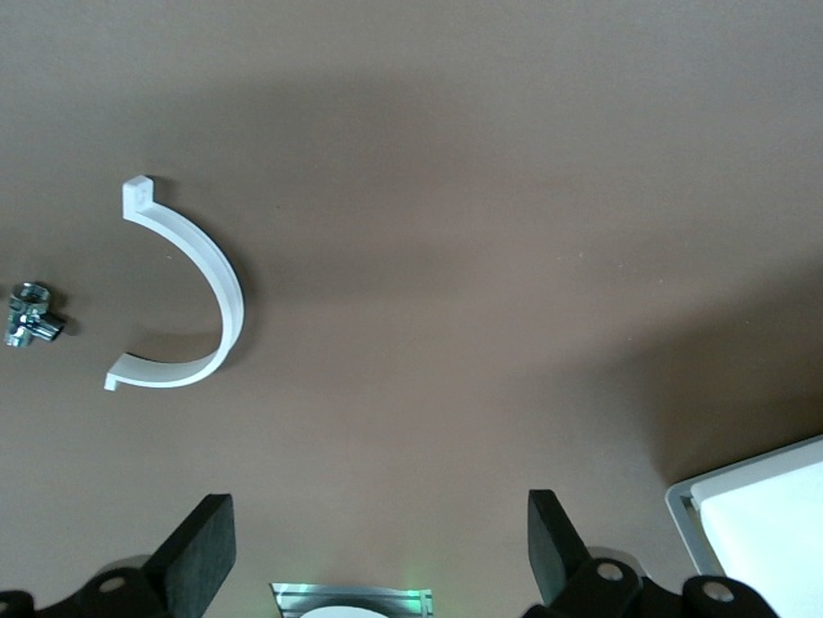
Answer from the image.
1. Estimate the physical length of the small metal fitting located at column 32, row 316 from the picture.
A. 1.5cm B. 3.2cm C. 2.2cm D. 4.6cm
D
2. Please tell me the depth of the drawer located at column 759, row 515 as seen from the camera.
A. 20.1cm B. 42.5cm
B
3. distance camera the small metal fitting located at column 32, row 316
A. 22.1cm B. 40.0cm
B
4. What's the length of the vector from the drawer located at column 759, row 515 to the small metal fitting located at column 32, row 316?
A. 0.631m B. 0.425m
A
